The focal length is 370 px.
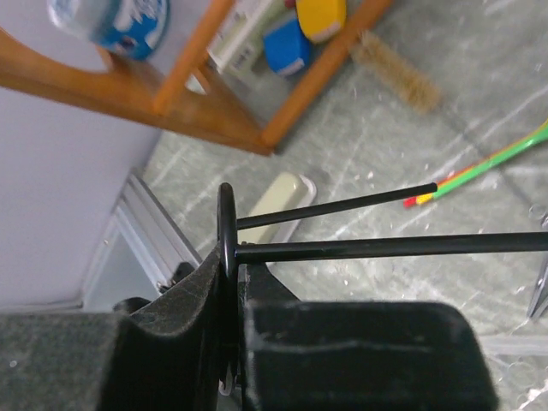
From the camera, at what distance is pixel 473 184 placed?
0.29 m

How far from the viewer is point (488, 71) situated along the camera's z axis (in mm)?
295

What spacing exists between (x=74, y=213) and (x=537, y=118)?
23.37 inches

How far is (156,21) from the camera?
0.29 meters

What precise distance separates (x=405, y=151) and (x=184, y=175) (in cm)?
29.9

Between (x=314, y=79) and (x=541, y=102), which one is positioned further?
(x=314, y=79)

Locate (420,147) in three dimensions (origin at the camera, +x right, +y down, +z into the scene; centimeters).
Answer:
(12.4, -4.9, 32.1)

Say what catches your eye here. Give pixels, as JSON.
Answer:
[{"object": "black wire ring", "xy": [226, 215]}]

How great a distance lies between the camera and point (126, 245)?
0.58 meters

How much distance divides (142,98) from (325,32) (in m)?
0.18

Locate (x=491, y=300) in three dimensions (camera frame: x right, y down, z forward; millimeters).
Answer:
(160, 71, 283)

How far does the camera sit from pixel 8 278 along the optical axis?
22.05 inches

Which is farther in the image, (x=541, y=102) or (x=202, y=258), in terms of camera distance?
(x=202, y=258)

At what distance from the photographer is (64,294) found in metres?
0.65

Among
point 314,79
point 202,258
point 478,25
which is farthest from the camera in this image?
point 202,258

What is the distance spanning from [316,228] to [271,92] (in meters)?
0.16

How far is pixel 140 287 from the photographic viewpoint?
0.55 m

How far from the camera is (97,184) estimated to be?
56.9 cm
